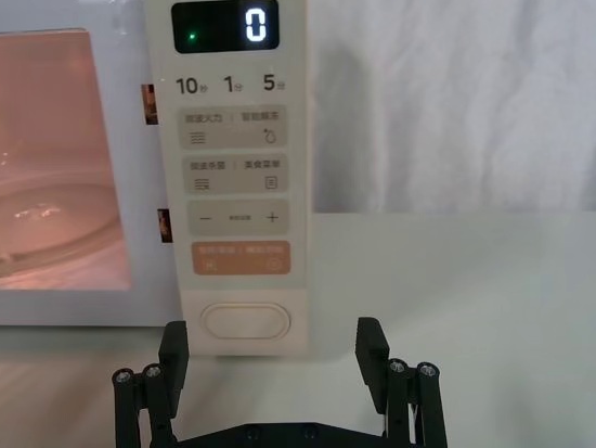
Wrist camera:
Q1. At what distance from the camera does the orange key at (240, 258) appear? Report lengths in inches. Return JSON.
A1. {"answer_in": 10.1}

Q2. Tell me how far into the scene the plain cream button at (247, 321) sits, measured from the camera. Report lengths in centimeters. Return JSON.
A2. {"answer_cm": 27.3}

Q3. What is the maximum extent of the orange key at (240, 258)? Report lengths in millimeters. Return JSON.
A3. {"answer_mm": 59}

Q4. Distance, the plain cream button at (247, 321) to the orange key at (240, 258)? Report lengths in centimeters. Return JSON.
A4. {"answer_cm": 4.7}

